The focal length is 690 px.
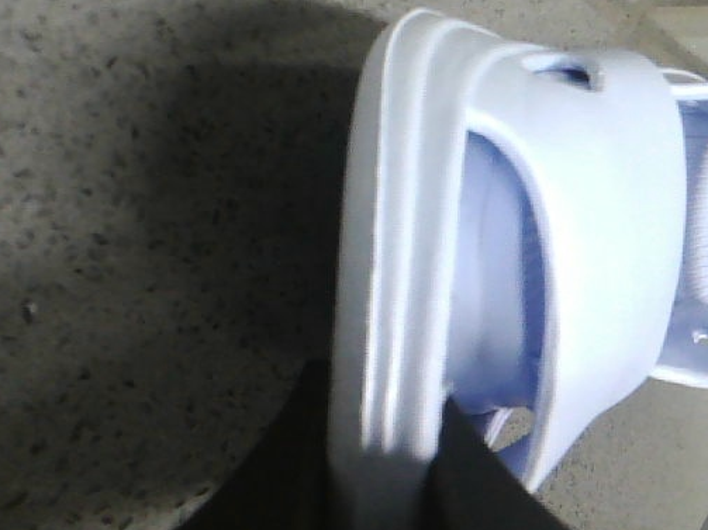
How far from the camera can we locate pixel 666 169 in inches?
6.33

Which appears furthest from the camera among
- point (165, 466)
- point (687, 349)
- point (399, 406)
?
point (687, 349)

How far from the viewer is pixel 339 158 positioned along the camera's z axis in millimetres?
180

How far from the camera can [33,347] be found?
11.8 centimetres

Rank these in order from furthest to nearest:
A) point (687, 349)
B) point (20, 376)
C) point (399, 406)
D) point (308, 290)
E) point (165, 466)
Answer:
point (687, 349) > point (308, 290) > point (165, 466) > point (20, 376) > point (399, 406)

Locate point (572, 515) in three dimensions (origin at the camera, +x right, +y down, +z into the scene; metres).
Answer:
(0.098, 0.111, 0.319)

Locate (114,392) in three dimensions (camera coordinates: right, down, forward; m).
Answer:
(-0.044, 0.023, 0.131)

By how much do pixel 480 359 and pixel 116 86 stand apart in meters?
0.091

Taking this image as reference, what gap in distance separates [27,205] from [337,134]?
3.27 inches

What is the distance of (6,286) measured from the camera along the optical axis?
4.50 inches

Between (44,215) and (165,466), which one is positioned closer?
(44,215)

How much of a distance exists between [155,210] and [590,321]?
8.9 cm

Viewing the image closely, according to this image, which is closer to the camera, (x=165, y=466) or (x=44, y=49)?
(x=44, y=49)

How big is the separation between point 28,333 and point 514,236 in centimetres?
9.1

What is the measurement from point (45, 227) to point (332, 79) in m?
0.085

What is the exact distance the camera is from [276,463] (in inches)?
3.28

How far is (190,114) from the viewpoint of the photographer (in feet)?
0.464

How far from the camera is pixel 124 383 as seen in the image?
0.434 feet

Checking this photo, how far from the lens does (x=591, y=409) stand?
0.151 metres

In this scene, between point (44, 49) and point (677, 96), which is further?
point (677, 96)

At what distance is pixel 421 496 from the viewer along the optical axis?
0.287ft

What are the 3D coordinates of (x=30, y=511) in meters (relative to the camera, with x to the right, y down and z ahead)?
(-0.053, 0.040, 0.119)
